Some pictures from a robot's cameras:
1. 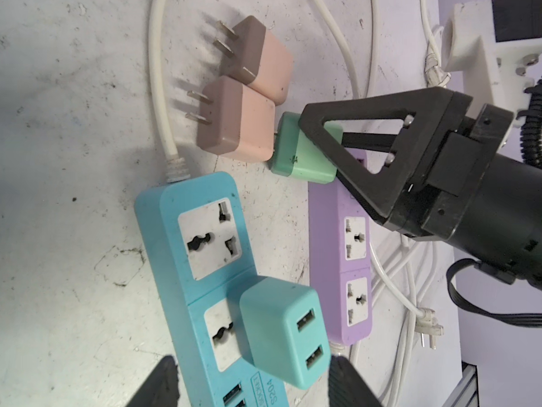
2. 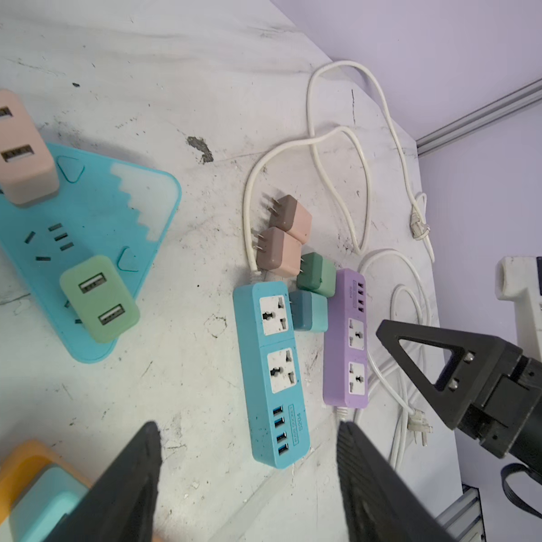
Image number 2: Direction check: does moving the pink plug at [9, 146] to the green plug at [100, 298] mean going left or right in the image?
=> Right
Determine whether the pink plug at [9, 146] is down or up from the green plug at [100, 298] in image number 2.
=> Up
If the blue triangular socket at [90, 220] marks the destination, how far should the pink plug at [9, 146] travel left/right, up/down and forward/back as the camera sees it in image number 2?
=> 0.9 centimetres to the right / 2.5 centimetres down / 5.6 centimetres forward
